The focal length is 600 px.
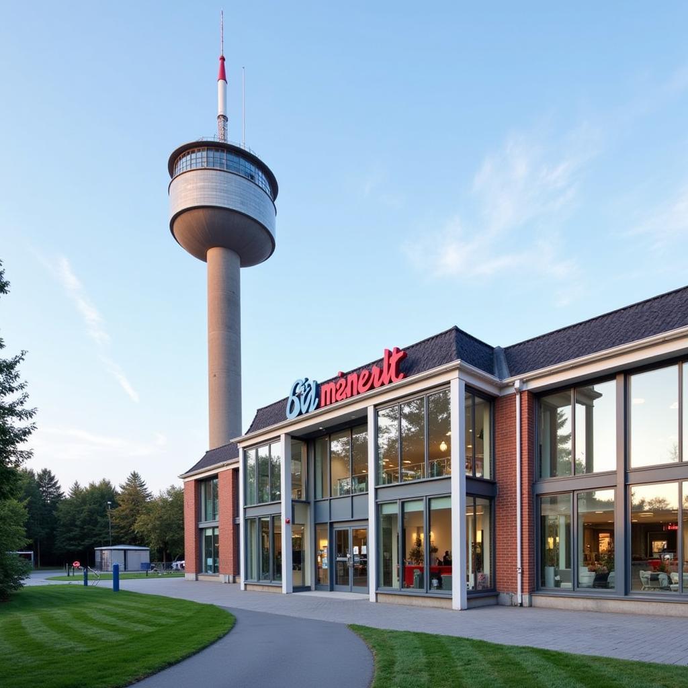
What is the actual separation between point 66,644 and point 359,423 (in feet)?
39.6

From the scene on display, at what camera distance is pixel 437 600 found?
15.5 meters

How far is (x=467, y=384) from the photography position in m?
16.0

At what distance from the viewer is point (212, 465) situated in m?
30.5

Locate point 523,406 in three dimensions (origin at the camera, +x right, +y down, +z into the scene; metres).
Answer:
(4.82, 1.67, 16.17)

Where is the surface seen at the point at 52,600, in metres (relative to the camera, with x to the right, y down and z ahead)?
(-9.97, 8.77, 20.56)

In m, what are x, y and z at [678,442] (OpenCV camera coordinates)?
(7.44, 2.19, 13.34)

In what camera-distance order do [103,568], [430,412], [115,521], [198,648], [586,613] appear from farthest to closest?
1. [115,521]
2. [103,568]
3. [430,412]
4. [586,613]
5. [198,648]

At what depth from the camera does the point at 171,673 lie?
8258 millimetres

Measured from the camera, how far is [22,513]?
24.9m

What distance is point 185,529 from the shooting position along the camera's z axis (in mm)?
33719

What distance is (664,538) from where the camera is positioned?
43.3ft

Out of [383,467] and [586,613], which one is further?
[383,467]

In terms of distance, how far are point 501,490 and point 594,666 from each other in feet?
28.8

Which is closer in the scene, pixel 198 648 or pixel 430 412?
pixel 198 648

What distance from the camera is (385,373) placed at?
1800 centimetres

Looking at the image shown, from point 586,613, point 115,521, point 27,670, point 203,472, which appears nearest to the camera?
point 27,670

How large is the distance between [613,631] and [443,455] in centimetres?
633

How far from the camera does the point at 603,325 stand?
49.5 ft

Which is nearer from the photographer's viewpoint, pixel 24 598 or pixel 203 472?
pixel 24 598

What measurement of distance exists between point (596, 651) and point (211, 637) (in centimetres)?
653

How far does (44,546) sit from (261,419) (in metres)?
58.0

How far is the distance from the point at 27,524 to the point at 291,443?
195 ft
